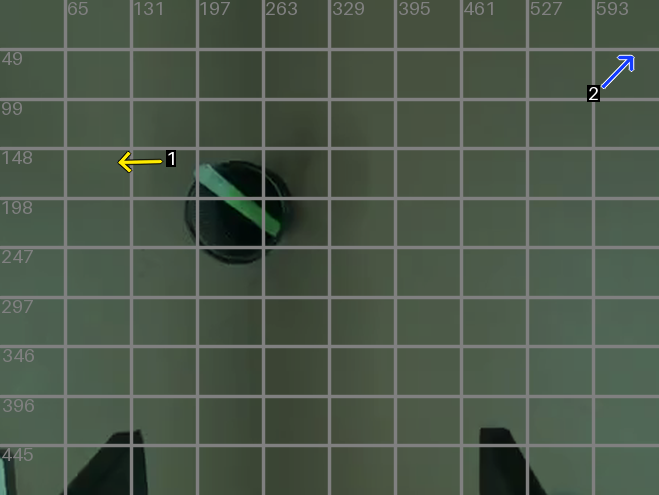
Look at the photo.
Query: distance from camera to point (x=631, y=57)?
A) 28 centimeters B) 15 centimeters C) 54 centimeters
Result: C) 54 centimeters
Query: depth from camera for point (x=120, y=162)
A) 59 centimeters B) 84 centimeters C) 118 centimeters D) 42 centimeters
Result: A) 59 centimeters
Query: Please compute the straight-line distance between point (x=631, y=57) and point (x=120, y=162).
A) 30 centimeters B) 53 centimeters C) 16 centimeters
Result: B) 53 centimeters
